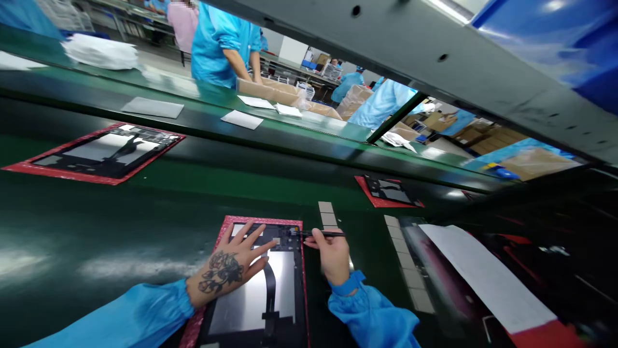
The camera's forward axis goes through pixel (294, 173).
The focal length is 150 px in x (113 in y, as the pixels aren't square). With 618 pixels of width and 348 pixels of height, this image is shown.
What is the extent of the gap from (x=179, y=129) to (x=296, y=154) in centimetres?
46.6

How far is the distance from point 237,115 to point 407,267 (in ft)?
3.286

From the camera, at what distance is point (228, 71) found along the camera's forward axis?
46.05 inches

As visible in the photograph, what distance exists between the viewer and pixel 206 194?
419 millimetres

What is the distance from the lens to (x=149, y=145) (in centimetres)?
47.6

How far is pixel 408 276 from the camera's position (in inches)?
15.62

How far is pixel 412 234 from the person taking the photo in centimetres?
52.2

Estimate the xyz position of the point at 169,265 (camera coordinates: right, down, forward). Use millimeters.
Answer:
(-225, 221, 270)

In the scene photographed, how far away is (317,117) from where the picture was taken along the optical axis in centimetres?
121.4

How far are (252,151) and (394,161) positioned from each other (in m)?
1.239

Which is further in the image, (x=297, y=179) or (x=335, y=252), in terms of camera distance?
(x=297, y=179)

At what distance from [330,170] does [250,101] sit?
817 millimetres

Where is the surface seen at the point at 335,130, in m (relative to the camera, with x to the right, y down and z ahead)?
(0.409, -0.545, 1.472)

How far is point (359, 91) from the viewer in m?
3.060

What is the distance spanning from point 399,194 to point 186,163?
870mm

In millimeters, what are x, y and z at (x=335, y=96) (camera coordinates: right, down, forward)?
(1143, -2837, 4188)

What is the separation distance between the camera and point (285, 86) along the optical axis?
1399 millimetres

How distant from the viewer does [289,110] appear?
1.033 meters

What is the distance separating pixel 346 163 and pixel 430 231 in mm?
444
